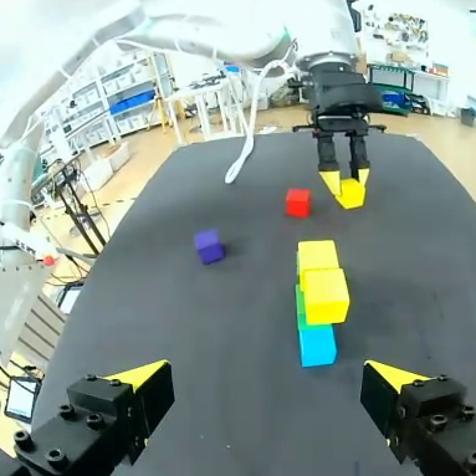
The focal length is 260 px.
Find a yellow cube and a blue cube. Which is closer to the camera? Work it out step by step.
Yellow cube: at (327, 288), depth ≈ 18.5 cm
Blue cube: at (316, 338), depth ≈ 22.2 cm
Comparison: 18.5 < 22.2
Closer: yellow cube
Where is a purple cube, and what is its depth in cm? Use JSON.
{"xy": [209, 247], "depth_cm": 32.3}
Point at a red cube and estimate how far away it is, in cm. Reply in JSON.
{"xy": [297, 200], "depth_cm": 36.6}
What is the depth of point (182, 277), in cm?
32.6
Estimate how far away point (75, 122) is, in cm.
326.4
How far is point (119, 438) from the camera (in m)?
0.054
